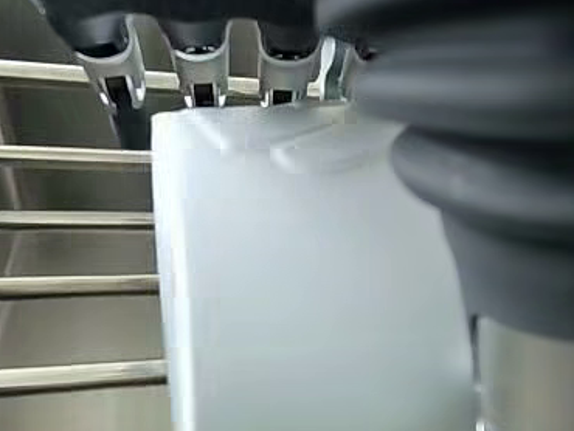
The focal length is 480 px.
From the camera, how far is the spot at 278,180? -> 78 mm
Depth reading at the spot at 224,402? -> 70 mm
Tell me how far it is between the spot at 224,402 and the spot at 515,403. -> 45 mm
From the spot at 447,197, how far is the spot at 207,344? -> 39 mm
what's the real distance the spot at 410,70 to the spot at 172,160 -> 41 mm
